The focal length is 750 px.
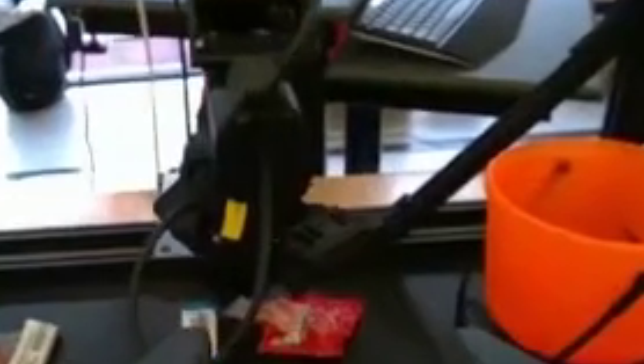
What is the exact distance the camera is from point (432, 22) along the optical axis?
1.087 metres

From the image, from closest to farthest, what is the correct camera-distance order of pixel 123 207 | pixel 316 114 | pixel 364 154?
pixel 123 207, pixel 316 114, pixel 364 154

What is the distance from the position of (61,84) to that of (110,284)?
2.697 m

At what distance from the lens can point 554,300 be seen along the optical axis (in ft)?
1.862

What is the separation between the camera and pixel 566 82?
685 mm

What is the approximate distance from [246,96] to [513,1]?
88.7 cm

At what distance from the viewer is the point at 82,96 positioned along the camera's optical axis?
3121 mm

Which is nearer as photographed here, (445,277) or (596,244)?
(596,244)

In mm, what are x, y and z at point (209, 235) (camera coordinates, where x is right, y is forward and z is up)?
(-80, 520, -38)

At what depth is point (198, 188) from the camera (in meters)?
0.526

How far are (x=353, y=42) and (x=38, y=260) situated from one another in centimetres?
55.1

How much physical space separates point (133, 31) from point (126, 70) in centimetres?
238.4

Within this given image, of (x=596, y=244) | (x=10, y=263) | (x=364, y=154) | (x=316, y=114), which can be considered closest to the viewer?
(x=596, y=244)

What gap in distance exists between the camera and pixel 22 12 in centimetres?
299.4

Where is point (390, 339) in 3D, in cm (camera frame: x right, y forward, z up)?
(5.6, 63.8, -13.4)

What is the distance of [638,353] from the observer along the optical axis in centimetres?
59.0

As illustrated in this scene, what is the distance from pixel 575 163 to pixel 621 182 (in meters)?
0.041

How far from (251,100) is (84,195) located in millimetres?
459

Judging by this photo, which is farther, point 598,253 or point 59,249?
point 59,249

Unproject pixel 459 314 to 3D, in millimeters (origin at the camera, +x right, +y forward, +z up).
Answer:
(118, 668, -116)

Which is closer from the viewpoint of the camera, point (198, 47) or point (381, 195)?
point (198, 47)

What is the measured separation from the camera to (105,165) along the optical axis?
2.687 meters

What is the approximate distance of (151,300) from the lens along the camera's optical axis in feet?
2.223
